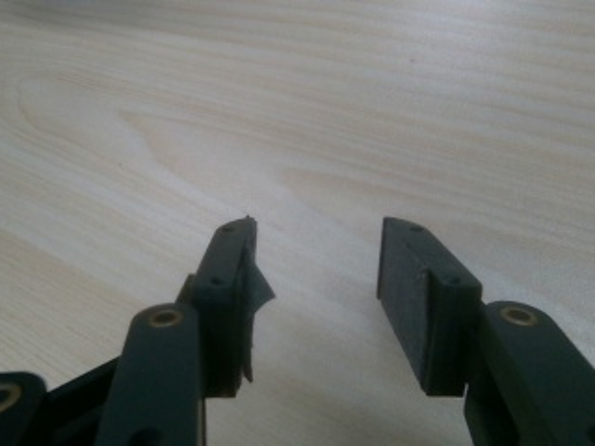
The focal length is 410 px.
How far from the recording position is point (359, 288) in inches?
5.39

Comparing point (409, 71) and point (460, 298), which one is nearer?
point (460, 298)

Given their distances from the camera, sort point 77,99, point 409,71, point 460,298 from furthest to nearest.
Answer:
point 77,99, point 409,71, point 460,298

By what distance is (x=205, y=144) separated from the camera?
171 mm

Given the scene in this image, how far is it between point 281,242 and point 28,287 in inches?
4.26

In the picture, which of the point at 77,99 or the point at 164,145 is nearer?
the point at 164,145

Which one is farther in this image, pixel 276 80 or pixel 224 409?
pixel 276 80

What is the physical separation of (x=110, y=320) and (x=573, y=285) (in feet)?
0.517

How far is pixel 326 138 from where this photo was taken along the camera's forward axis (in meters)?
0.161

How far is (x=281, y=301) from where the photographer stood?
140 millimetres

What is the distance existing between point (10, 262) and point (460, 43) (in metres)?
0.210

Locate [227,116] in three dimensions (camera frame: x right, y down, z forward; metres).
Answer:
(-0.030, -0.046, 0.174)

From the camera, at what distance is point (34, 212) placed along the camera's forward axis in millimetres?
176

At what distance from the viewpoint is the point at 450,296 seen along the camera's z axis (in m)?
0.071

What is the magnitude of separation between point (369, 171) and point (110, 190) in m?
0.110

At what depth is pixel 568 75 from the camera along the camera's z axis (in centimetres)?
15.1

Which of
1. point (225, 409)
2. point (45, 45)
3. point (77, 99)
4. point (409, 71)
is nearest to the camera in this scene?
point (225, 409)

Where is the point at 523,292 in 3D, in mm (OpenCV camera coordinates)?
(70, 22, 127)

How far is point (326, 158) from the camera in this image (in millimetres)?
157

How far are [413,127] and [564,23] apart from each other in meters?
0.072

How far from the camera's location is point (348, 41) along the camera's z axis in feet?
0.578

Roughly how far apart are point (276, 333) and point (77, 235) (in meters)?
0.097

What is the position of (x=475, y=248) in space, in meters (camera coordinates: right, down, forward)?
(0.058, 0.008, 0.135)
